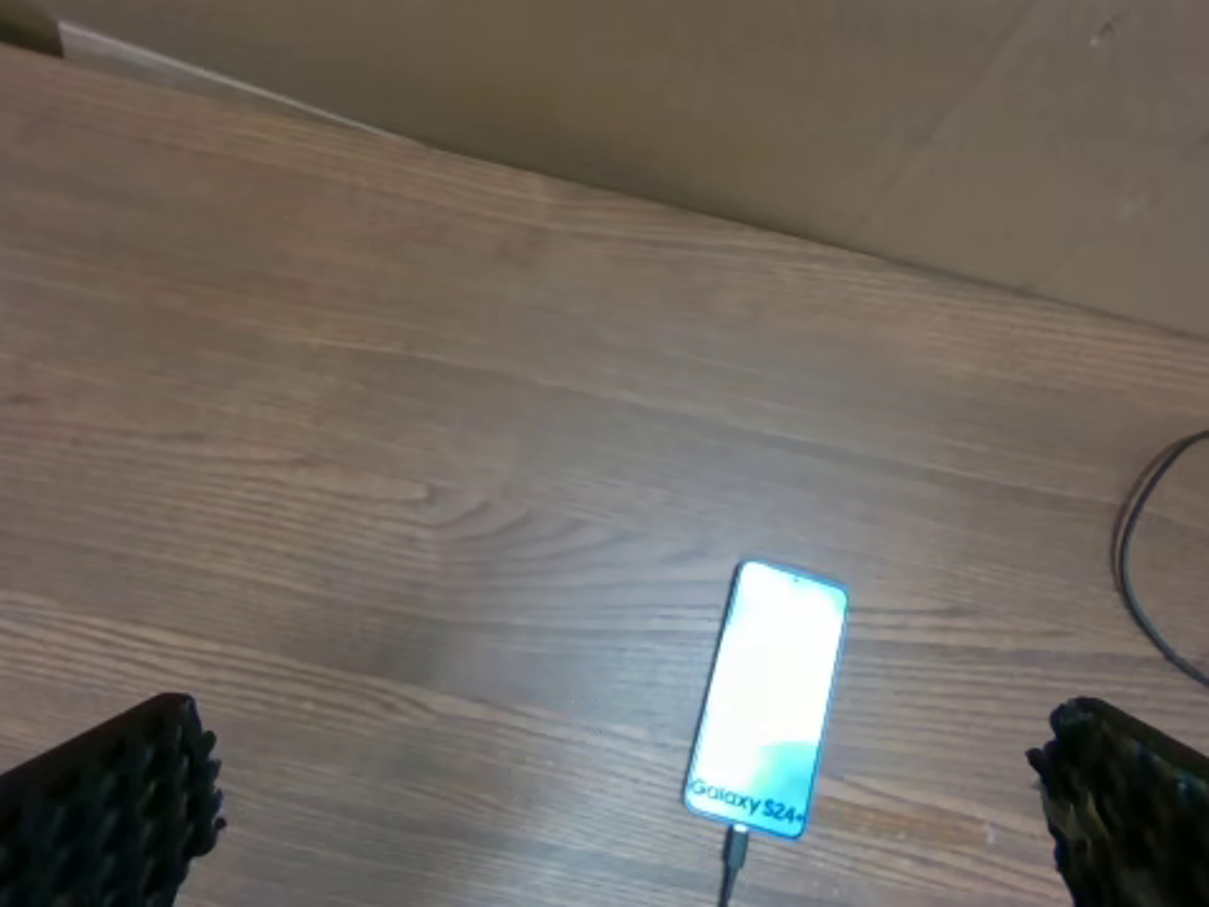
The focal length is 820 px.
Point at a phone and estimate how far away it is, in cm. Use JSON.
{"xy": [766, 709], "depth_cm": 50.6}
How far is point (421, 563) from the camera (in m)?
0.515
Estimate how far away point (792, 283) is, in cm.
61.2
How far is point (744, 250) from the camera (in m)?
0.615
